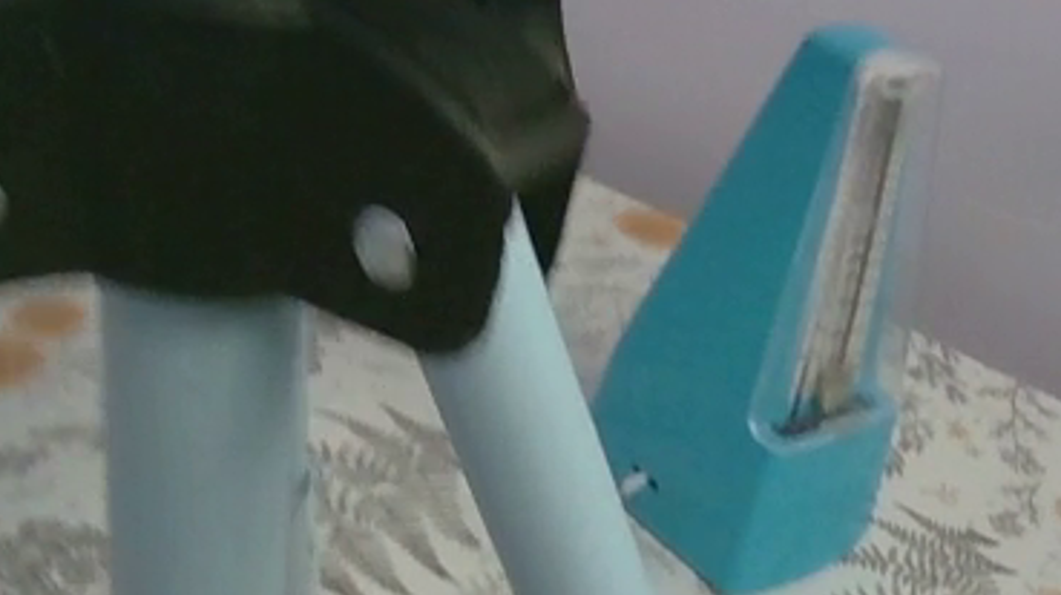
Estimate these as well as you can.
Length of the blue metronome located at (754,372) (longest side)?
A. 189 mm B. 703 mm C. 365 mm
A
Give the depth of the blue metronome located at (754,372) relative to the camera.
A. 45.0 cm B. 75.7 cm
A
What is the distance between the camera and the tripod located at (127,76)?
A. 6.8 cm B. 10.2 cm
B
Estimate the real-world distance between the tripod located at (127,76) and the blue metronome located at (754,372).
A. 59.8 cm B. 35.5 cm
B
